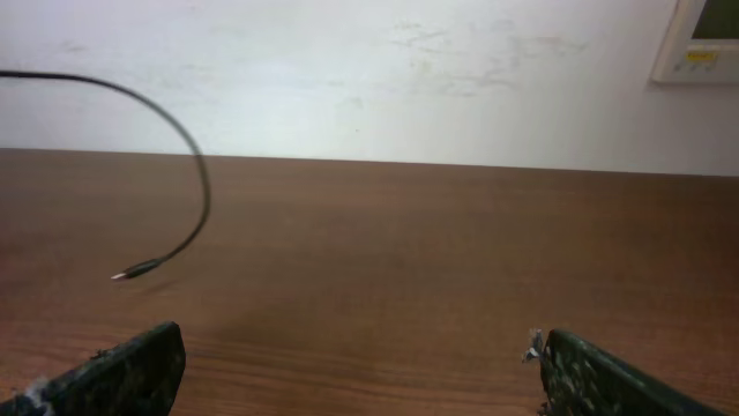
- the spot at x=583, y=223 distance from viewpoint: 46.0 cm
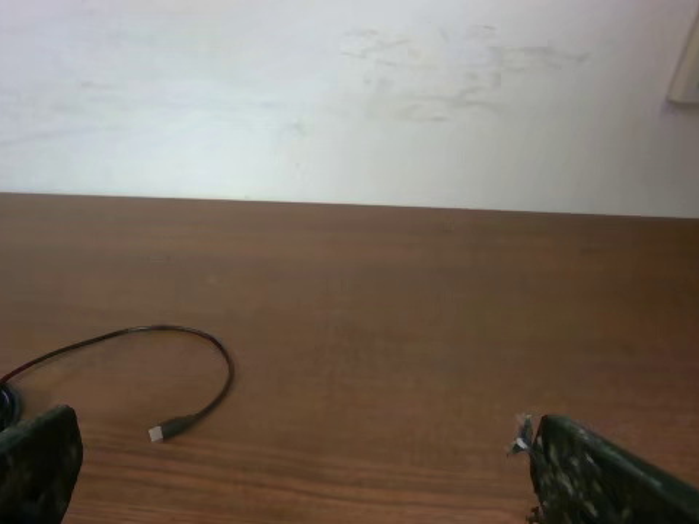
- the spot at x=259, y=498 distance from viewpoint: 26.1 cm
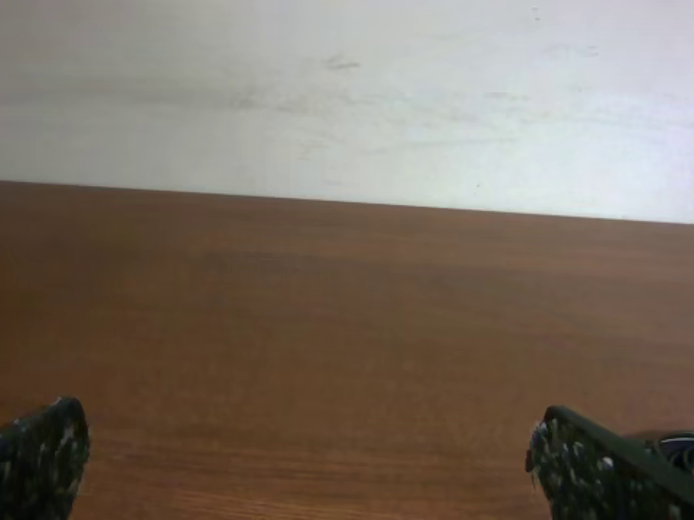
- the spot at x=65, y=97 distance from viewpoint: 58.0 cm
